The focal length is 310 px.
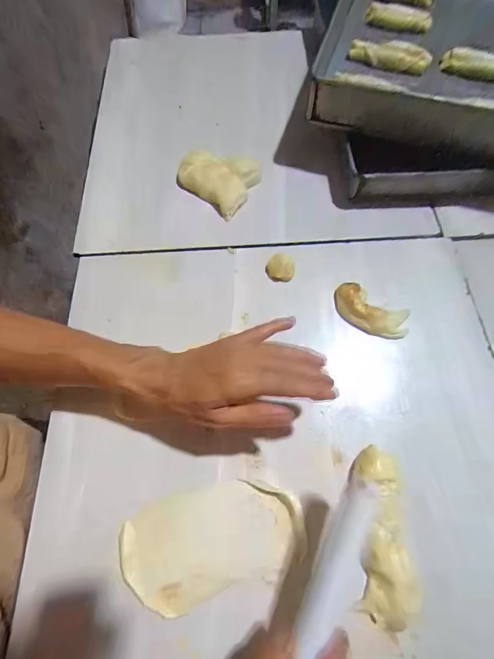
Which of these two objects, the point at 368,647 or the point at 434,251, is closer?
the point at 368,647

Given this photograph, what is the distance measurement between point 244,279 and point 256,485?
244 millimetres

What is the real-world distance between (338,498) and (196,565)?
14.3cm

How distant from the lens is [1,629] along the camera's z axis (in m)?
0.253

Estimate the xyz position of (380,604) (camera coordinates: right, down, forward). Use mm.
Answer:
(113, 233, 263)

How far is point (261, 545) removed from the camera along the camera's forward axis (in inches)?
11.08

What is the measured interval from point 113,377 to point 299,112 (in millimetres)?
440

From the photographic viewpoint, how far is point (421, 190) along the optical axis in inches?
16.68

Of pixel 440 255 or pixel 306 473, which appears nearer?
pixel 306 473

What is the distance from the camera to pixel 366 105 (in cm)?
39.9

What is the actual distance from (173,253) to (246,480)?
11.30 inches

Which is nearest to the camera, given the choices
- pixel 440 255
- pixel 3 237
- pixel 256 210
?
pixel 3 237

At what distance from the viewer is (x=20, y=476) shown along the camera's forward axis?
1.010 ft

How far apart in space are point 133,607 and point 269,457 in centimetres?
17.2

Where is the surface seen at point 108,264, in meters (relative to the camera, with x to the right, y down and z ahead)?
(-0.185, -0.087, 0.416)

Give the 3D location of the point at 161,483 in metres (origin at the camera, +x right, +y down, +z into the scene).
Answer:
(-0.086, 0.155, 0.313)

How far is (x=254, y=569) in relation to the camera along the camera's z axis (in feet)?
0.902

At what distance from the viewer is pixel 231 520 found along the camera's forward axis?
0.293 metres

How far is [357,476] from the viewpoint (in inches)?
11.91

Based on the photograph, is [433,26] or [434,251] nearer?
[434,251]

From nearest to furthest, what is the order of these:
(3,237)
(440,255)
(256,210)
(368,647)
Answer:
(368,647), (3,237), (440,255), (256,210)

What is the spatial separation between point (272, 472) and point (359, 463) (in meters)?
0.086

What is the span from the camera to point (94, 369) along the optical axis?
272mm
